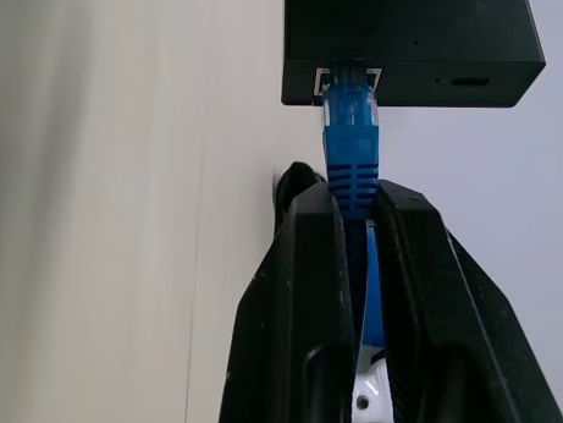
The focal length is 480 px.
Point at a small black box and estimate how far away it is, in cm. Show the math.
Pixel: (417, 0)
Opposite edges: (284, 9), (530, 12)
Size in pixels = sqrt((530 - 284)^2 + (12 - 9)^2) = 246 px
Physical size: about 5.6 cm
Distance = focal length * physical size / size in pixels = 480 * 5.6 / 246 = 10.9 cm
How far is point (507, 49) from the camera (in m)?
0.103
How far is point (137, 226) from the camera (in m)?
0.262
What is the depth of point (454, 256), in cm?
6.9
